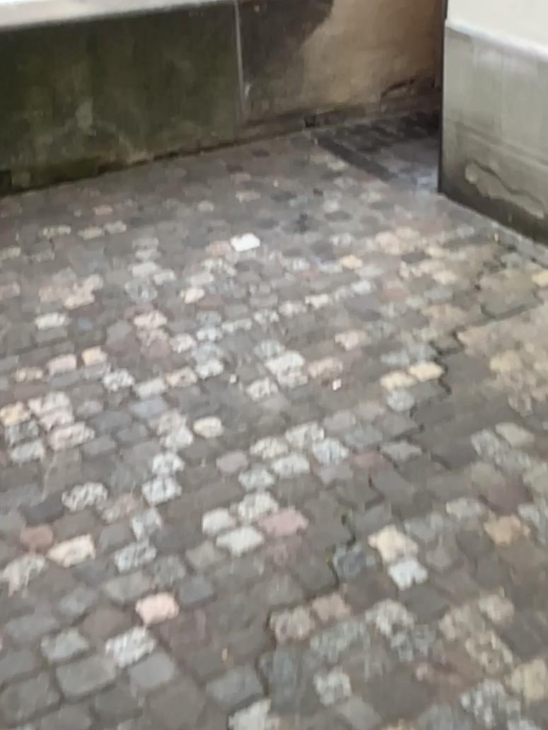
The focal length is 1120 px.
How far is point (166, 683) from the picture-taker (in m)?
2.22

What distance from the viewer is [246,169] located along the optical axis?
475 cm

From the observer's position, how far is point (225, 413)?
3074mm

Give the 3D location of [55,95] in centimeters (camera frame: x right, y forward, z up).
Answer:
(-92, 471, 113)

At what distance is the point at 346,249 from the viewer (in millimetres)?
3949

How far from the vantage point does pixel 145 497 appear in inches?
109

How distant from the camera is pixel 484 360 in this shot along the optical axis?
320 centimetres

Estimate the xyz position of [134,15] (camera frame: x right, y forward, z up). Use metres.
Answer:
(-0.60, 4.75, 1.50)

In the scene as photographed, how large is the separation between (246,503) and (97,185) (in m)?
2.34

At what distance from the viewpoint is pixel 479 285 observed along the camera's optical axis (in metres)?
3.62

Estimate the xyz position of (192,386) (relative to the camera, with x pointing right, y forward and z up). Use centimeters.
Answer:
(-23, 321, -6)

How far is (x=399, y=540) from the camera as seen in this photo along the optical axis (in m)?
2.52

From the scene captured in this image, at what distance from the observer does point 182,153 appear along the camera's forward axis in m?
4.95

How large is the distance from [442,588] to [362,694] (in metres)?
0.33
